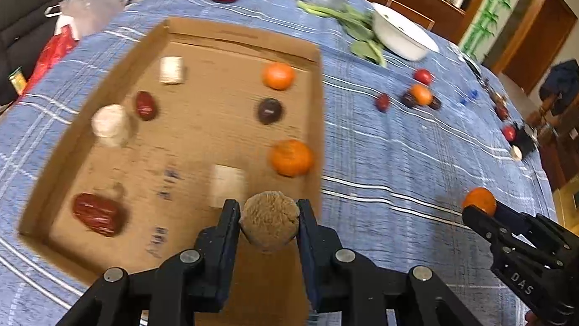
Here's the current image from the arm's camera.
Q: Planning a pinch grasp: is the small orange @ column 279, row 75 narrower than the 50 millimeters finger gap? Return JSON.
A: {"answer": true}
